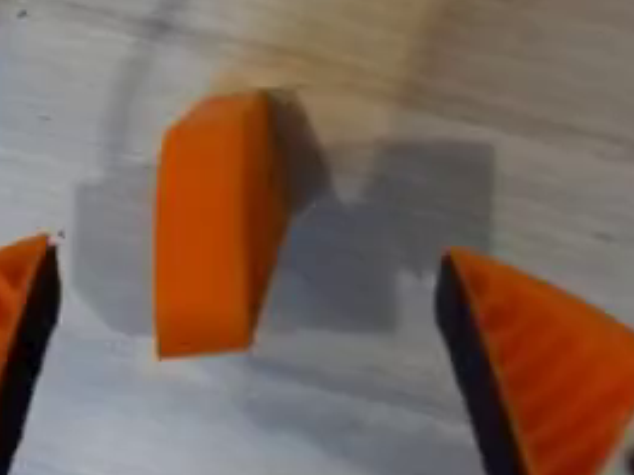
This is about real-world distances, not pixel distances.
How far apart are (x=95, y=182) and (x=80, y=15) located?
48 mm

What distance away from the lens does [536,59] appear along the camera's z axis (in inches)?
9.55

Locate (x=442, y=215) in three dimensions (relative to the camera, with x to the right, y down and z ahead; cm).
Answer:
(3.5, -0.6, 25.6)

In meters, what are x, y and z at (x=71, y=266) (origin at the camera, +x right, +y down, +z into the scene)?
(-0.076, 0.009, 0.267)

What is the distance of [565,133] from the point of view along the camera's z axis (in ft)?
0.813

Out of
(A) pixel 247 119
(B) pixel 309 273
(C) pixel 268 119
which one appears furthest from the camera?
(B) pixel 309 273

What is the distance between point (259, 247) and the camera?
0.201 meters

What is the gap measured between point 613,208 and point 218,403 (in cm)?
13.0

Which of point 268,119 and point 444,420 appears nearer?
point 268,119

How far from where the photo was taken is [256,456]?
0.925ft

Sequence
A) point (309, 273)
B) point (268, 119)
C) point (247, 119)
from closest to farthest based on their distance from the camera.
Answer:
point (247, 119) < point (268, 119) < point (309, 273)

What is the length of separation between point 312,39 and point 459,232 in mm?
69

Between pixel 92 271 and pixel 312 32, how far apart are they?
0.098 meters

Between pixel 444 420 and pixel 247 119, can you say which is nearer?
pixel 247 119

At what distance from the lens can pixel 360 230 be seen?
10.19 inches

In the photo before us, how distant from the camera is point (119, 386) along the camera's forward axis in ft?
0.913

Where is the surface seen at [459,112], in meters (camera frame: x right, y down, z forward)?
(0.038, -0.034, 0.248)

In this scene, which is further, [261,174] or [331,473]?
[331,473]

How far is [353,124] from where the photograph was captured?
25.0 cm

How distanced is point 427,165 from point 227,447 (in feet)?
0.361

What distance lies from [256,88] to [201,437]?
0.113 meters

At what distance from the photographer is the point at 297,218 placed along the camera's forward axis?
258mm

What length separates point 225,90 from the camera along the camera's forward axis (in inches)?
9.82
